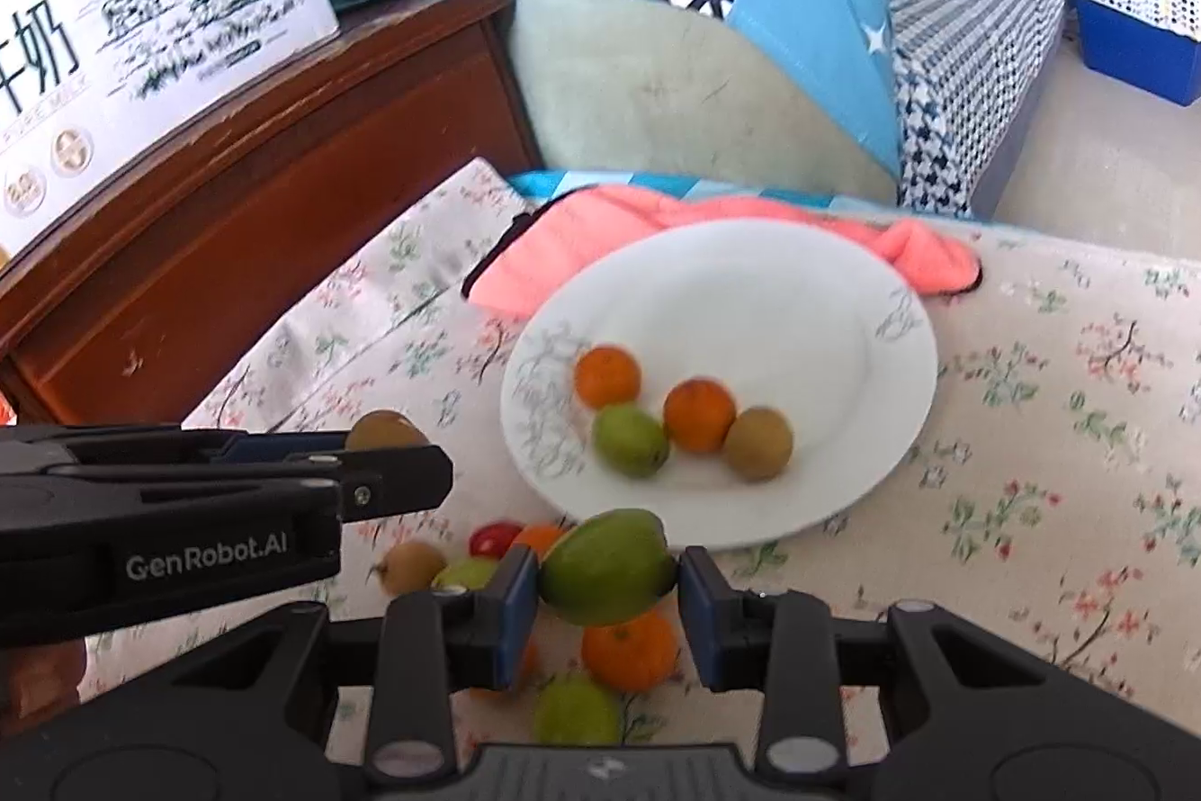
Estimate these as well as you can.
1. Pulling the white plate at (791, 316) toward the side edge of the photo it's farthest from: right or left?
Left.
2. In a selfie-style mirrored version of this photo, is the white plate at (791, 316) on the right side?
No.
